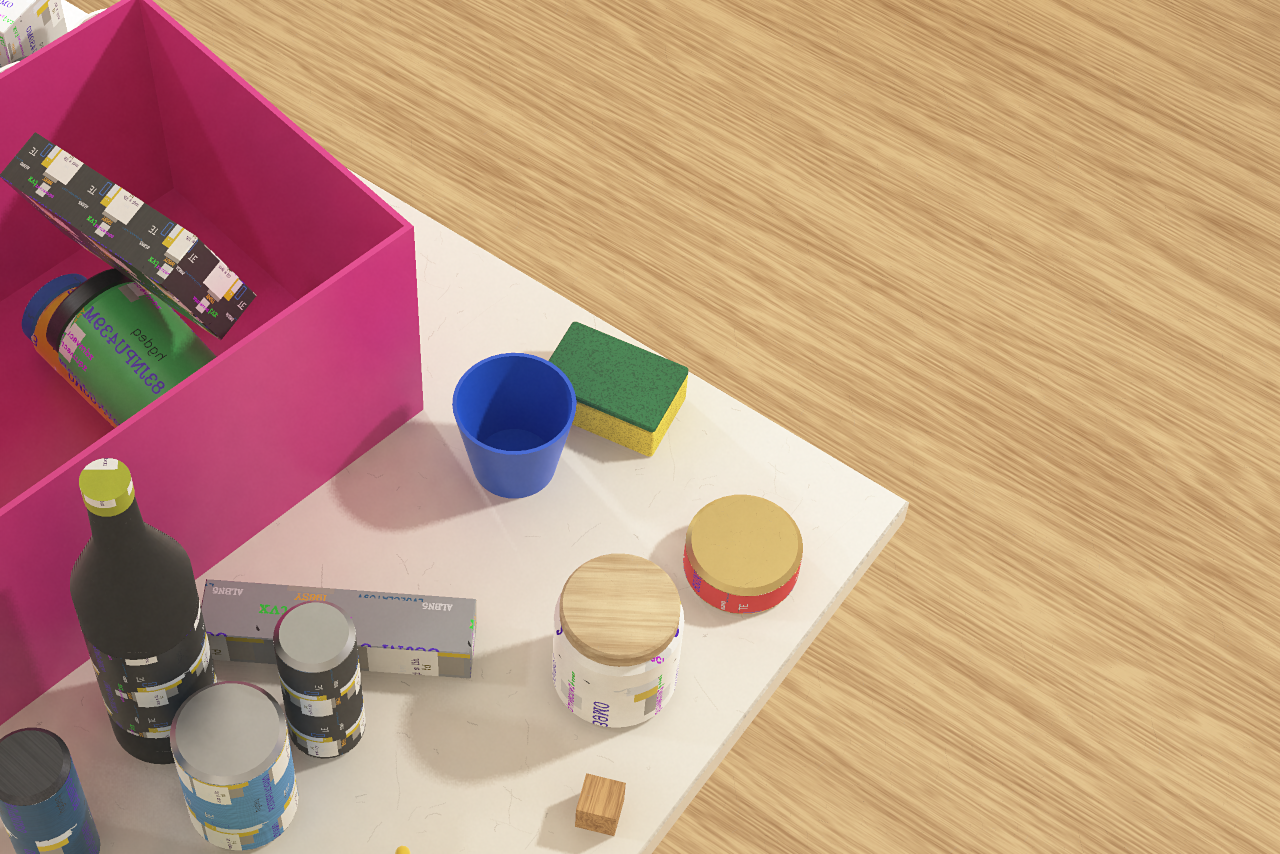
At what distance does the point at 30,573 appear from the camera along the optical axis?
1.50 m

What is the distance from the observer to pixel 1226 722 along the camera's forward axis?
7.903 ft

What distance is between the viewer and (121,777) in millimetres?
1579

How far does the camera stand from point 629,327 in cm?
265.8

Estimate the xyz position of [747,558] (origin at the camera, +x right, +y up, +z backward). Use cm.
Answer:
(7.7, -9.4, -165.8)

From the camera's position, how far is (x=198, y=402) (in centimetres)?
151.9

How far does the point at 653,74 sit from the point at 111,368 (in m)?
1.40

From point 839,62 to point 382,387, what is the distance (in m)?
1.36

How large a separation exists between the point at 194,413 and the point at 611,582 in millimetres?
299

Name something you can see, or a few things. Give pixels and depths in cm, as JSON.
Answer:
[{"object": "bottle", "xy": [137, 615], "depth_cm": 142.6}]

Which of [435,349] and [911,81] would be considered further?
[911,81]

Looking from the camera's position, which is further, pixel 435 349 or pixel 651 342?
pixel 651 342

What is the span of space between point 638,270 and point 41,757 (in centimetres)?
137.5

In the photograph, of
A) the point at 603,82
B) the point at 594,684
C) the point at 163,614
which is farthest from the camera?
the point at 603,82

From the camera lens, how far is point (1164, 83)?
2.91 m

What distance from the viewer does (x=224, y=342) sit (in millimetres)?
1782

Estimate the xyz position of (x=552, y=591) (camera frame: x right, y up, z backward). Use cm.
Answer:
(-6.3, -11.9, -167.6)

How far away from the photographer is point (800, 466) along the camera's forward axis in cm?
174.7
